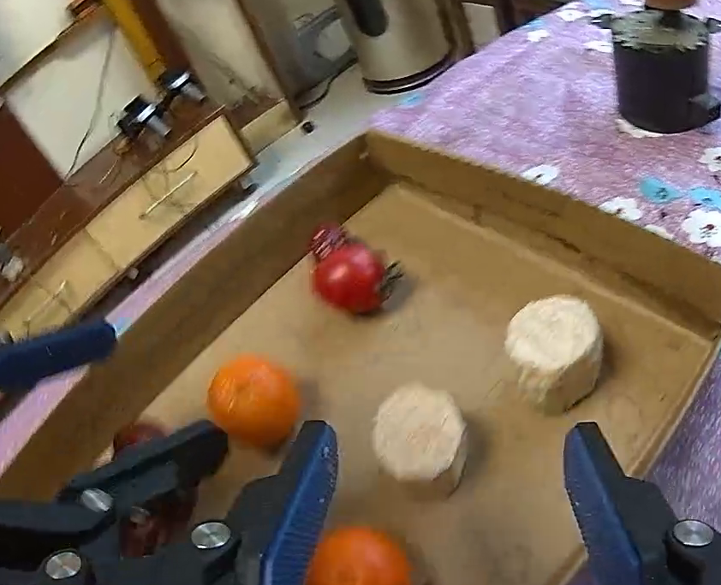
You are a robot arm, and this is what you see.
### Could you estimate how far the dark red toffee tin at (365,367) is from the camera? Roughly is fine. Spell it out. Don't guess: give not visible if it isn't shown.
not visible

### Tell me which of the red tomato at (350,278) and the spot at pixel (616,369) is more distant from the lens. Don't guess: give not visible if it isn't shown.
the red tomato at (350,278)

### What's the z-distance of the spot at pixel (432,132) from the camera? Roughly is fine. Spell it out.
thirty centimetres

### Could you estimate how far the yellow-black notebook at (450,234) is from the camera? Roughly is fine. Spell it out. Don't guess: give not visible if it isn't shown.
not visible

